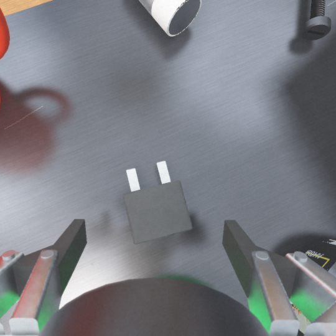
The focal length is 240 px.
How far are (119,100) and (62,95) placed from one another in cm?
4.4

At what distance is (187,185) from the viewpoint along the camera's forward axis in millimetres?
175

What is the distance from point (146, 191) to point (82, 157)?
55 mm

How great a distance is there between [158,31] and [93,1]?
0.06 meters

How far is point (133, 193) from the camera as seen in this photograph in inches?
6.16

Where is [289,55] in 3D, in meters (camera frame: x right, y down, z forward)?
(0.099, -0.092, 0.200)

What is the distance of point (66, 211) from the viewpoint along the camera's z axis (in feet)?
0.54

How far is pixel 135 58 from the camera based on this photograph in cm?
18.6

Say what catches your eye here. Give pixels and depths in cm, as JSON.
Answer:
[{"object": "charger", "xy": [156, 207], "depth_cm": 15.7}]

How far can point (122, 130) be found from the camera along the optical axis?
176mm

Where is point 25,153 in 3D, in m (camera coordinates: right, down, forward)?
(-0.104, -0.011, 0.166)

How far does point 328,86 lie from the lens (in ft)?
0.65

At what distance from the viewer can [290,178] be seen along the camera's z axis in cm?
18.4

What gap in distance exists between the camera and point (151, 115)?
7.10 inches

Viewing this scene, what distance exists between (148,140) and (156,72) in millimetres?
56
